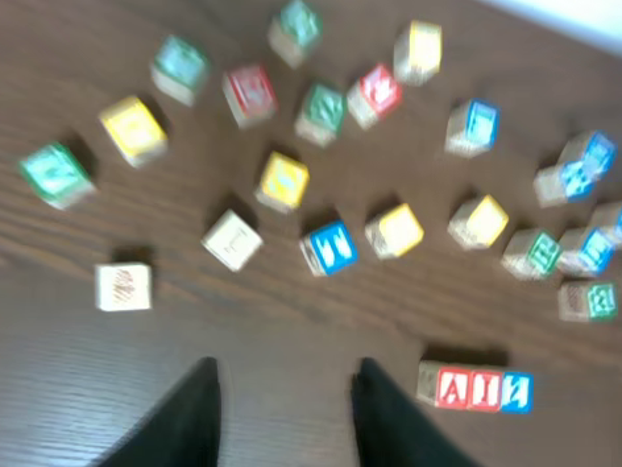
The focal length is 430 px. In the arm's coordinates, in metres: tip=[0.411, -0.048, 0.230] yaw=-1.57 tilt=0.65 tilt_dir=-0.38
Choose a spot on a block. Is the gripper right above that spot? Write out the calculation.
Block: pixel (232, 242)
Spot straight below the gripper: (195, 316)
Offset right in the picture ≈ 0.022 m
Offset up in the picture ≈ 0.055 m
Picture right, in the arm's axes = (cos(yaw), sin(yaw)) = (cos(-1.57), sin(-1.57)) = (0.001, -1.000)
Picture up, in the arm's axes = (-sin(yaw), cos(yaw)) = (1.000, 0.001)
Move = offset right × picture right + offset up × picture up = 0.022 × (0.001, -1.000) + 0.055 × (1.000, 0.001) = (0.055, -0.022) m
New position = tip + move = (0.411, -0.048) + (0.055, -0.022) = (0.466, -0.070) m
Distance to move = √(0.055² + (-0.022)²) = 0.059 m
Lined up (within 0.02 m)? 0.059 ≥ 0.02, so no
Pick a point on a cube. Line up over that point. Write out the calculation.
Cube: pixel (376, 91)
Spot straight below the gripper: (195, 316)
Offset right in the picture ≈ 0.136 m
Offset up in the picture ≈ 0.182 m
Picture right, in the arm's axes = (cos(yaw), sin(yaw)) = (cos(-1.57), sin(-1.57)) = (0.001, -1.000)
Picture up, in the arm's axes = (-sin(yaw), cos(yaw)) = (1.000, 0.001)
Move = offset right × picture right + offset up × picture up = 0.136 × (0.001, -1.000) + 0.182 × (1.000, 0.001) = (0.182, -0.136) m
New position = tip + move = (0.411, -0.048) + (0.182, -0.136) = (0.593, -0.184) m
Distance to move = √(0.182² + (-0.136)²) = 0.227 m
Already lined up (within 0.02 m)? 0.227 ≥ 0.02, so no
